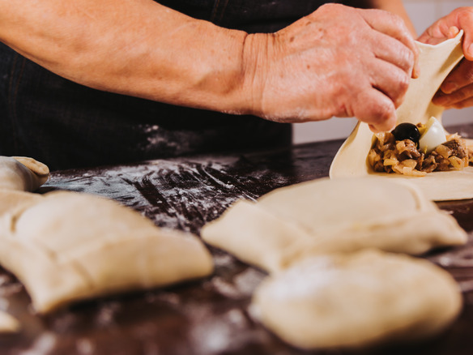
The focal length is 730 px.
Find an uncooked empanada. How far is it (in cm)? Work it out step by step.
Location: (333, 221)
Opposite edges: (202, 231), (449, 216)
Span in pixels = √((449 − 202)² + (231 − 216)²) = 247 px
True span ≈ 14.1 cm
Depth = focal length × true span ÷ span in pixels = 730 × 14.1 ÷ 247 = 41.7 cm
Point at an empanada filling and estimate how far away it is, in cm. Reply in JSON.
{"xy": [418, 156], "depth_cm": 59.8}
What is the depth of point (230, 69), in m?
0.52
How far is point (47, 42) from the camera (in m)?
0.52
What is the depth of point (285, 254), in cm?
39.3
